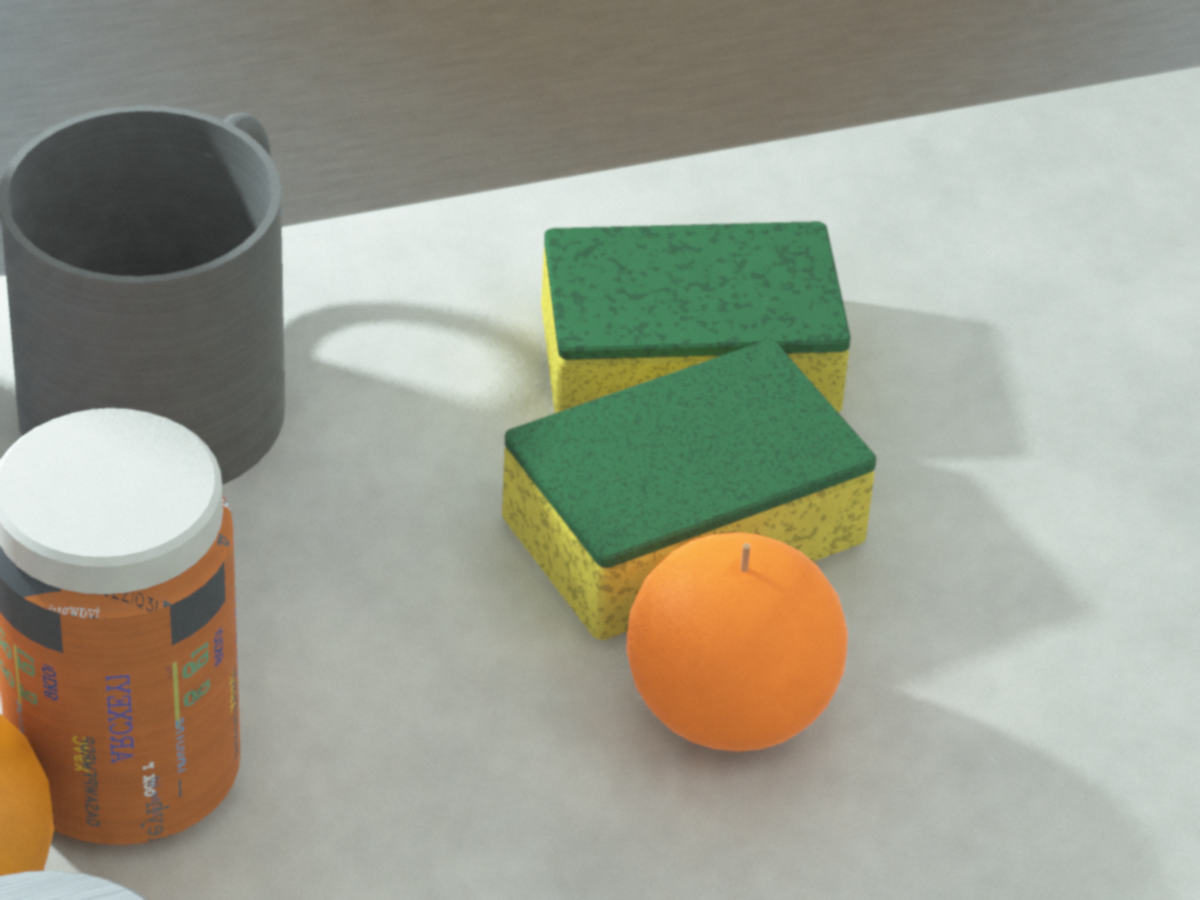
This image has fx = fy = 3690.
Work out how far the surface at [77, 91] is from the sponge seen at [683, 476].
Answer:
about 1.52 meters
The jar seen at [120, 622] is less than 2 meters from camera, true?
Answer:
yes
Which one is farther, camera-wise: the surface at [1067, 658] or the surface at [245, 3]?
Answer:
the surface at [245, 3]
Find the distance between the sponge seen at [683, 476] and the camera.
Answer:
about 1.20 meters
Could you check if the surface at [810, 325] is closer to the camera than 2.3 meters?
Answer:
yes
